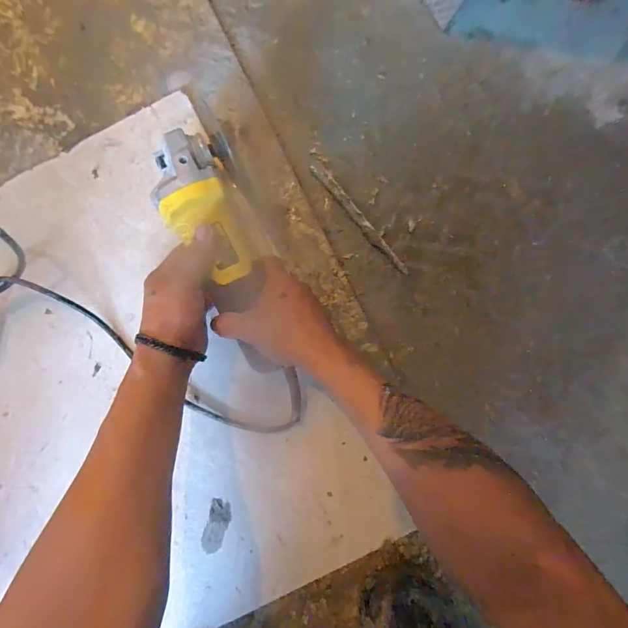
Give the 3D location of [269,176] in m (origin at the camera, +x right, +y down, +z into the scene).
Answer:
(-0.055, -0.168, 0.459)

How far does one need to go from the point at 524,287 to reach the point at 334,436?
0.296m

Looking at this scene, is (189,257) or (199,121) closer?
(189,257)

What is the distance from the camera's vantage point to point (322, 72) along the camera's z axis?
1.582 ft

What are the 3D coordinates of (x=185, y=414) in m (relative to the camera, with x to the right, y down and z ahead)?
(-0.153, 0.119, 0.446)

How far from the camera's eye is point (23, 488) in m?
0.450

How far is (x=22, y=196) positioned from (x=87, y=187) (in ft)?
0.269

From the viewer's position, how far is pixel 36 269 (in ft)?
1.481

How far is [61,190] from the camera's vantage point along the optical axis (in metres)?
0.458

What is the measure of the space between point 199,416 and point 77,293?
0.210m

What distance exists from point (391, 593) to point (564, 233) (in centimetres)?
46.4

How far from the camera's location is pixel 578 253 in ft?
1.504

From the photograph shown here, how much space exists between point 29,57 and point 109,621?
2.015ft

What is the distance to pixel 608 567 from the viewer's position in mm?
455

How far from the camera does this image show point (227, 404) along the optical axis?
0.453 meters

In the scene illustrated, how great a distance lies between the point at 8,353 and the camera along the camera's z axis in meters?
0.454

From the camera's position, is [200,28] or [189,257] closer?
[189,257]

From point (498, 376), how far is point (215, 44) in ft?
1.809

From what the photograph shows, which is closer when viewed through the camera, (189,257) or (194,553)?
(189,257)

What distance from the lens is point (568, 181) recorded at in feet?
1.495

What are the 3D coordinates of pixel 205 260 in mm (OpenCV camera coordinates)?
(-107, -52, 370)
